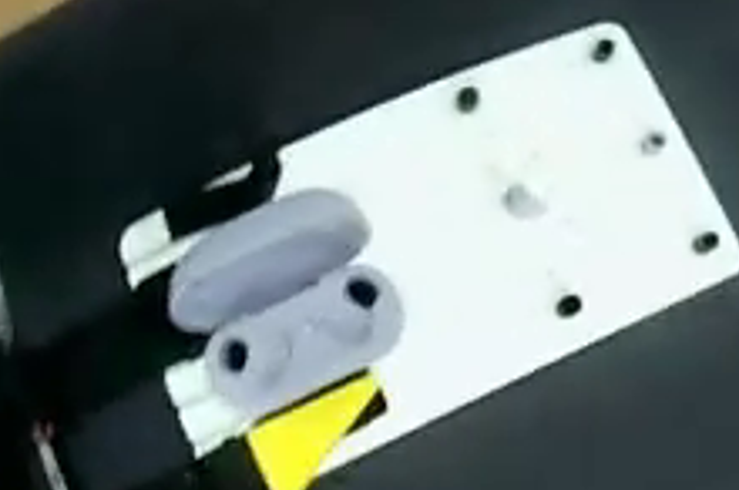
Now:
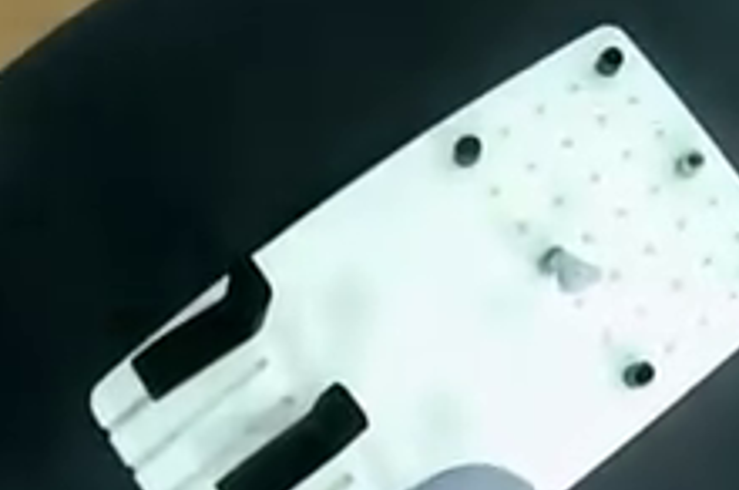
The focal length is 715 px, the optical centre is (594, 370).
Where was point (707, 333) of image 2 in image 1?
[638, 288]
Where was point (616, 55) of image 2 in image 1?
[609, 46]
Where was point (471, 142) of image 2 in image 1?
[472, 93]
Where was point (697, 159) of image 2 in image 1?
[659, 141]
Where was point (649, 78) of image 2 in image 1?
[637, 70]
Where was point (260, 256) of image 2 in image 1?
[284, 152]
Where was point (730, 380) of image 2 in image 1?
[650, 334]
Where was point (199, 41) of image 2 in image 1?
out of view
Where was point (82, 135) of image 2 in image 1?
[167, 32]
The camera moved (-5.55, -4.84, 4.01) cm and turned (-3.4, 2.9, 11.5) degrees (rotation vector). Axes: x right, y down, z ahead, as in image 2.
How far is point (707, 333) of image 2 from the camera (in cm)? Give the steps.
Same point in image 1: (638, 288)
Lens distortion: small
With the camera's turn undone = (638, 288) rotated by (3.4, -2.9, -11.5) degrees = (581, 241)
Parallax in x = 581 - 707 = -126 px
Pixels from centre = 581 - 594 = -13 px
Depth = (focal length * move right - pixels from centre * move ahead) / parallax = (715 * (-5.55) - (-13) * 4.01) / (-126) = (-3968.25 - (-52.13)) / (-126) = -3916.12 / (-126) = 31.1 cm
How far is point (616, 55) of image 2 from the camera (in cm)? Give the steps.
Same point in image 1: (609, 46)
Lens distortion: too large to triangulate
Depth: about 30.5 cm
